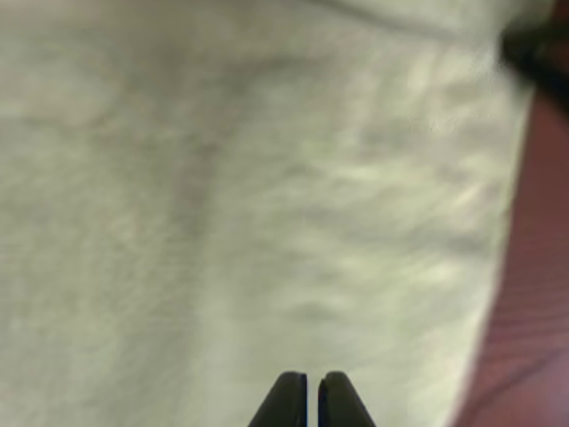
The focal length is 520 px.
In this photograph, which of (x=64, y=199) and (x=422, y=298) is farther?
(x=422, y=298)

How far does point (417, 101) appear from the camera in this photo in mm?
277

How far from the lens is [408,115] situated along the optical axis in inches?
10.83

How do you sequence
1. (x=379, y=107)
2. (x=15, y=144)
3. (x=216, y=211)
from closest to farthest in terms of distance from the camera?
(x=15, y=144)
(x=216, y=211)
(x=379, y=107)

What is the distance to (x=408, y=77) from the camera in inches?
10.80

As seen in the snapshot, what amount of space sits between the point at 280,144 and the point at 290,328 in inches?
3.58

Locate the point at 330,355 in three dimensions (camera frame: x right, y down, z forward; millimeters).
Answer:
(24, 73, 266)

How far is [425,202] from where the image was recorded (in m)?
0.28

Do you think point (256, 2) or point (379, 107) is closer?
point (256, 2)

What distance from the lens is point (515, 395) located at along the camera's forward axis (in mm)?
304

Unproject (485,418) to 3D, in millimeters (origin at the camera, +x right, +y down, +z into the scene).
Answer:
(118, 120, 298)

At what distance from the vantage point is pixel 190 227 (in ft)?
0.80

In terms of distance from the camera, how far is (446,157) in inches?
11.15

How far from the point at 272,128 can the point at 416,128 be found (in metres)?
0.08

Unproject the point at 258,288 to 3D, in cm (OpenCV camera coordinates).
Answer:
(-1.2, 3.6, 25.3)

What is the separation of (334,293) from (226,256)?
0.06 metres

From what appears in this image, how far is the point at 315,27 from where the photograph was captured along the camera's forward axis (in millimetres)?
257

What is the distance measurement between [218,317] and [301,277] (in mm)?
45

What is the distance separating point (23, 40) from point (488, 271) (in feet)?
0.85

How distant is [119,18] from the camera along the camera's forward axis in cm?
23.0

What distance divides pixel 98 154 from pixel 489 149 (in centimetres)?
20.8

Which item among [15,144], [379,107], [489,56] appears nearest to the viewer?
[15,144]
